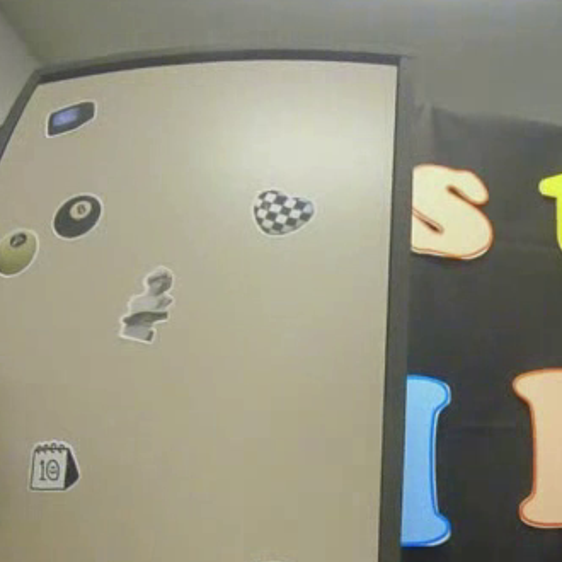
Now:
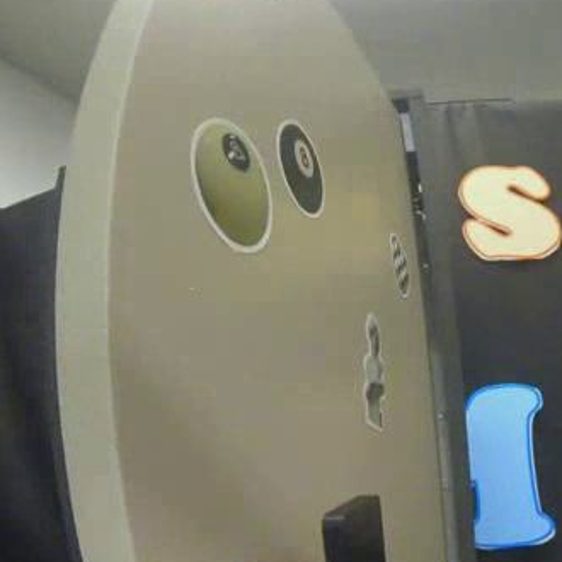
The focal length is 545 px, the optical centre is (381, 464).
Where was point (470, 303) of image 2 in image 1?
hidden
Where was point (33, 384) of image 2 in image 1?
out of view
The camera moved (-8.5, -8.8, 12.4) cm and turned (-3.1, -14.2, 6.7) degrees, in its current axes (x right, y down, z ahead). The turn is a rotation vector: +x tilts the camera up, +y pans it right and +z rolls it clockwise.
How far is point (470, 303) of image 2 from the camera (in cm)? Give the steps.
In image 1: hidden, so can't triangulate
Depth by eye ≈ 87.8 cm
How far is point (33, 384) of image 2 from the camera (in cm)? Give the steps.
In image 1: out of view, so can't triangulate
Depth by eye ≈ 92.0 cm
